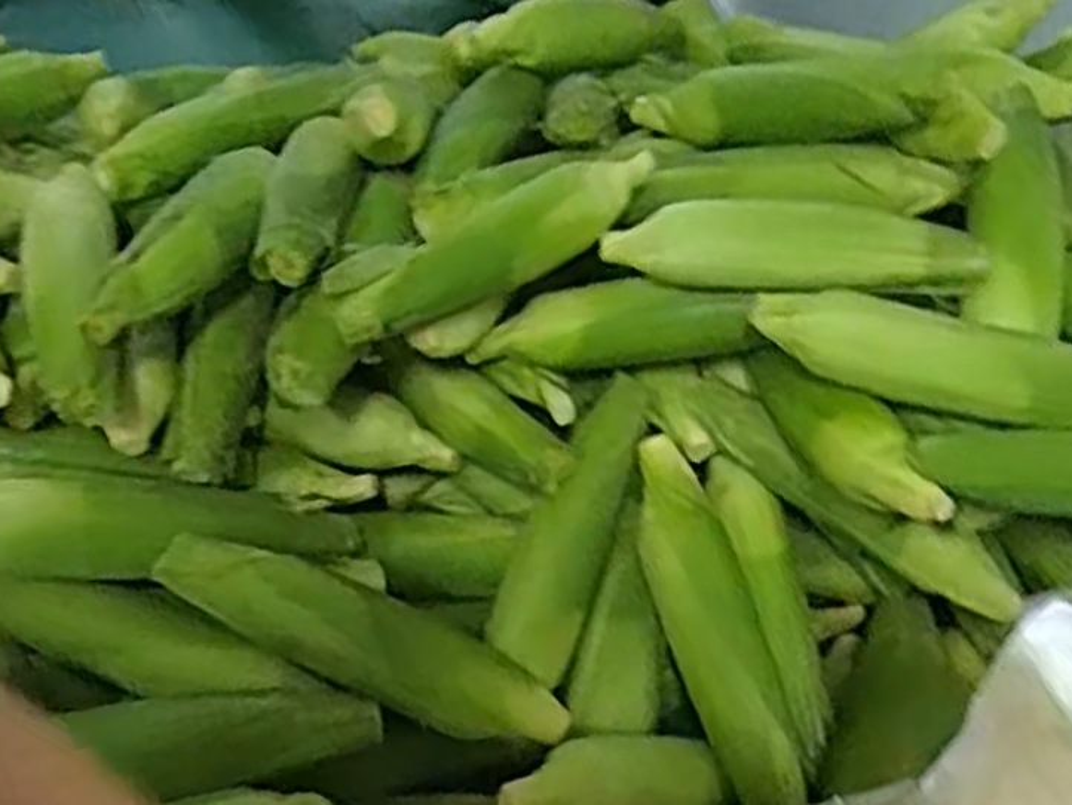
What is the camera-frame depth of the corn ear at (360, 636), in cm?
64.9
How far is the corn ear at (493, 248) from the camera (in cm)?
69.5
